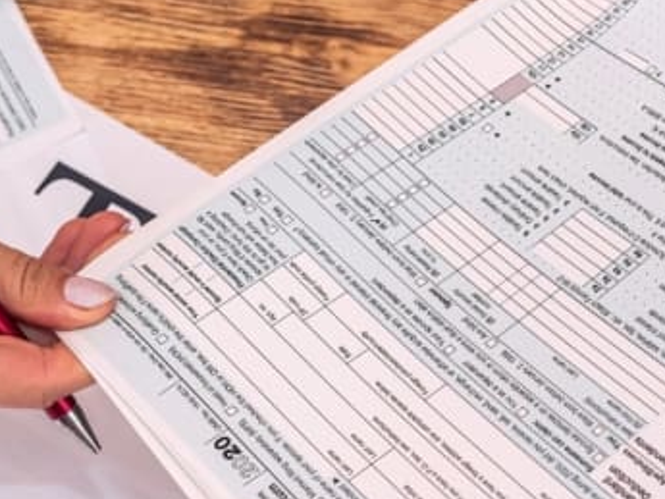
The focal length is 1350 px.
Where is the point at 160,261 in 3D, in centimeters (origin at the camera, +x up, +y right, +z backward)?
(-1, -8, -63)

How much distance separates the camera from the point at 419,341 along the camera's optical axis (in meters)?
0.60

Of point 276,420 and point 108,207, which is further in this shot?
point 108,207

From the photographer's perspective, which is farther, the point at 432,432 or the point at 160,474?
the point at 160,474

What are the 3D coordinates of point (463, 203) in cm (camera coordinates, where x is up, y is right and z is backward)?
(2, 6, -65)

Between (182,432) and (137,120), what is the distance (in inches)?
9.8

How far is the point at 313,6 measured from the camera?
792mm

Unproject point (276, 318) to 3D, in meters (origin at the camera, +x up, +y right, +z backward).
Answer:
(-0.03, -0.03, -0.61)

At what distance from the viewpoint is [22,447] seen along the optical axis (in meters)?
0.70

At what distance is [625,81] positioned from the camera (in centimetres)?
68

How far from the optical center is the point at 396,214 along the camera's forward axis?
2.12 ft

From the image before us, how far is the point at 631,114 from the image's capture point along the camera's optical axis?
67cm

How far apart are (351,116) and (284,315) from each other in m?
0.12

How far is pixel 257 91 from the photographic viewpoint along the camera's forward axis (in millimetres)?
773

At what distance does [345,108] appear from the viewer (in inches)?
26.8

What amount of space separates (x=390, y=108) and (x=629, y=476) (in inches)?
8.9

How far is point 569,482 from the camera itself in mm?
560

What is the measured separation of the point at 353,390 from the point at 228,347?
0.06m

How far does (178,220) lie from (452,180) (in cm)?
13
